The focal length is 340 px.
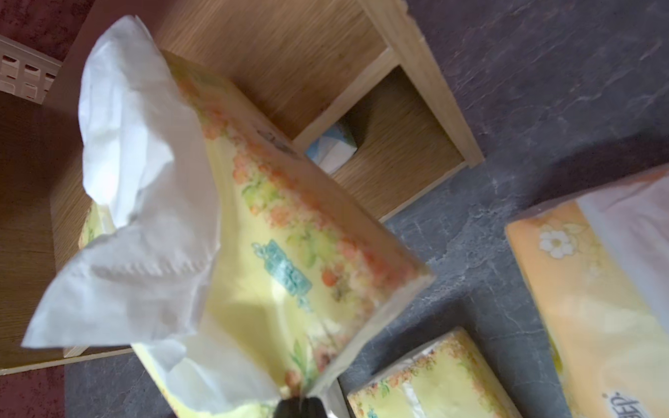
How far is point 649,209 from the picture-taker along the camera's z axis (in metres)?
0.17

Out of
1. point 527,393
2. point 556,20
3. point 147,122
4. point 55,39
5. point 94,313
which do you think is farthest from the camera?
point 55,39

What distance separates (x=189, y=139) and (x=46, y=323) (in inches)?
2.32

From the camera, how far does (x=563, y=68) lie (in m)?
0.26

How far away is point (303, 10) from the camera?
15.3cm

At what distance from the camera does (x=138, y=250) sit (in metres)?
0.08

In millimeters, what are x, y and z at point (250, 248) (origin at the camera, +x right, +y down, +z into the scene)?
(-25, 11, 96)

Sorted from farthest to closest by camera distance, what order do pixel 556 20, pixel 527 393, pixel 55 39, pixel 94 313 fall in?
pixel 55 39 → pixel 556 20 → pixel 527 393 → pixel 94 313

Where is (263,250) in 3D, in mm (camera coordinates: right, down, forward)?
(-21, 11, 96)

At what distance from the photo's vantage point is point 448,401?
0.21 meters

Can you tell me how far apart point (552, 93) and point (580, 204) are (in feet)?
0.37

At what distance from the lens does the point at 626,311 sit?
176 millimetres

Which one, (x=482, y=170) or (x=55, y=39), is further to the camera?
(x=55, y=39)

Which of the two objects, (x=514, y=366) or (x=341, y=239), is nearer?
(x=341, y=239)

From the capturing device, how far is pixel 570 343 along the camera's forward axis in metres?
0.19

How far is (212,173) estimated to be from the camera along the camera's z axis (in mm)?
99

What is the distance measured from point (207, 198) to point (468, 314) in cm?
22.9

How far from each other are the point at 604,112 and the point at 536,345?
0.15 metres

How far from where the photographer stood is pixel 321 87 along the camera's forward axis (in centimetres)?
14.5

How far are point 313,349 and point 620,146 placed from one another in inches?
9.77

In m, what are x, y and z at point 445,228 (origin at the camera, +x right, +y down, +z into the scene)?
(0.086, 0.016, 0.281)

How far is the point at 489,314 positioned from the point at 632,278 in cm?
10.1

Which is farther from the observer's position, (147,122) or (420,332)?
(420,332)
